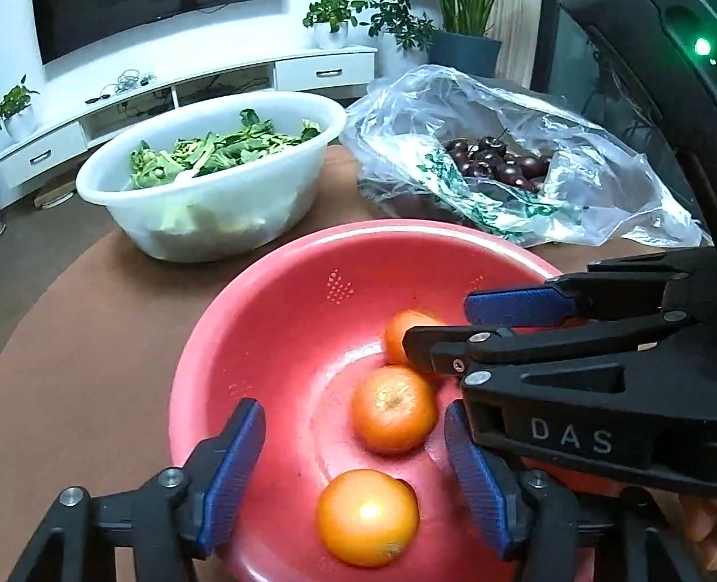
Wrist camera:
Prompt: Could you estimate how far the orange at column 368, row 517 is from the camera, in cm? A rough figure will do. Answer in a sentence.
Response: In camera coordinates, the orange at column 368, row 517 has a depth of 10 cm.

Prompt: Is the surface at column 271, row 170 farther from the camera than the red bowl at column 271, row 320, or is it the other way around? Answer in a sentence.
Response: Of the surface at column 271, row 170 and the red bowl at column 271, row 320, the one sitting further away is the surface at column 271, row 170.

